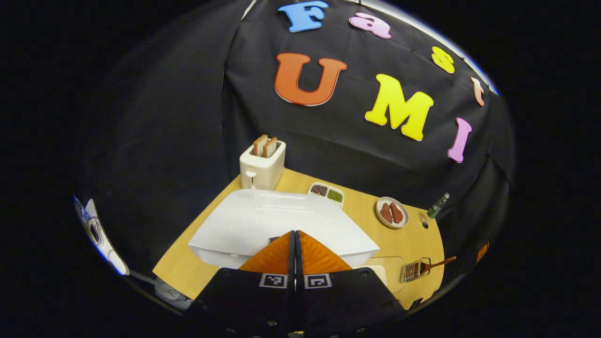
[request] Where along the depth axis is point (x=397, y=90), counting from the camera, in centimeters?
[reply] about 46.4 cm
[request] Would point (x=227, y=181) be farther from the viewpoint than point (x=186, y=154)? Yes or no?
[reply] yes
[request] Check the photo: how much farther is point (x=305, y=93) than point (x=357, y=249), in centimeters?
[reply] about 40.4 cm
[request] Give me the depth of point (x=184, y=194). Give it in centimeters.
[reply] about 60.0 cm
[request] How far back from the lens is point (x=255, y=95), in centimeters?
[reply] about 57.5 cm
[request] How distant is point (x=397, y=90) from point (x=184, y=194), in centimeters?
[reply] about 118.3 cm
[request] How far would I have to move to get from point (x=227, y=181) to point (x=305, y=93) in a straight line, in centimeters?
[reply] about 71.8 cm
